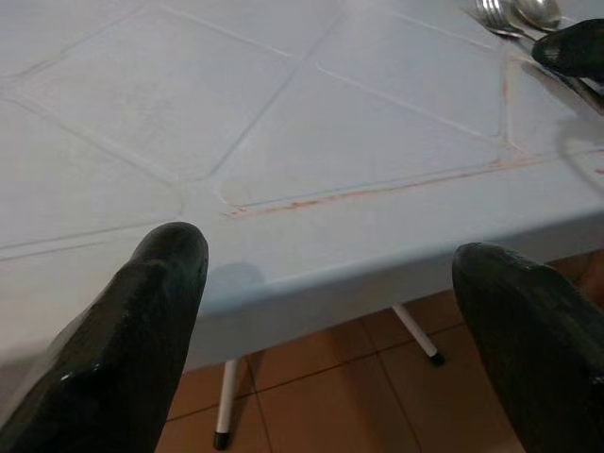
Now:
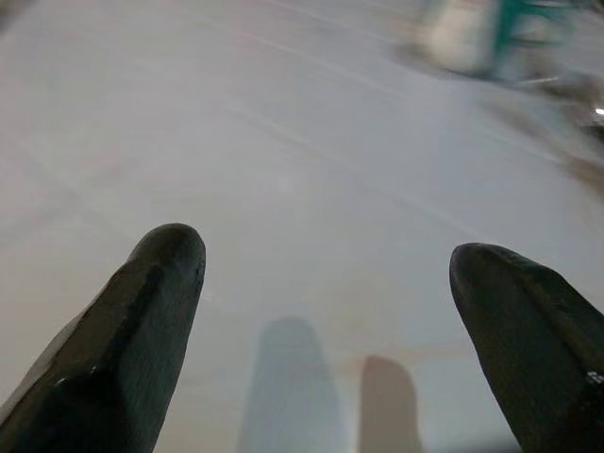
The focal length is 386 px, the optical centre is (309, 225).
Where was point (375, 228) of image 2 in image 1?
[294, 103]
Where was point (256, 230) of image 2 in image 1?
[176, 110]
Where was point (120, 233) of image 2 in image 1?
[34, 119]
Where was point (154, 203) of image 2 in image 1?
[69, 93]
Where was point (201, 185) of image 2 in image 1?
[118, 76]
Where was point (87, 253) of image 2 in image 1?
out of view
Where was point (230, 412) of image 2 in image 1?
hidden
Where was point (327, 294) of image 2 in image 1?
[247, 156]
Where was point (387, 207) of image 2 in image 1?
[306, 86]
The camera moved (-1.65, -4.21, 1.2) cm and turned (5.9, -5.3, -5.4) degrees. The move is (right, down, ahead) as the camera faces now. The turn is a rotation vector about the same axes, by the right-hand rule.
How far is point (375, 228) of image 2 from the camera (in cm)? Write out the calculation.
In image 1: (294, 103)
Lens distortion: small
With the camera's turn undone = (294, 103) rotated by (-5.9, 5.3, 5.4) degrees = (339, 146)
Parallax in y = 146 - 228 = -82 px
Pixels from centre = 146 - 225 = -79 px
Depth = (focal length × move down - pixels from centre × move ahead) / parallax = (386 × (-4.21) - (-79) × 1.2) / (-82) = (-1625.06 - (-94.8)) / (-82) = -1530.26 / (-82) = 18.7 cm
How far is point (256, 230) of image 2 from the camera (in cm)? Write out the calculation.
In image 1: (176, 110)
Lens distortion: small
With the camera's turn undone = (176, 110) rotated by (-5.9, 5.3, 5.4) degrees = (227, 145)
Parallax in y = 145 - 230 = -85 px
Pixels from centre = 145 - 225 = -80 px
Depth = (focal length × move down - pixels from centre × move ahead) / parallax = (386 × (-4.21) - (-80) × 1.2) / (-85) = (-1625.06 - (-96)) / (-85) = -1529.06 / (-85) = 18.0 cm
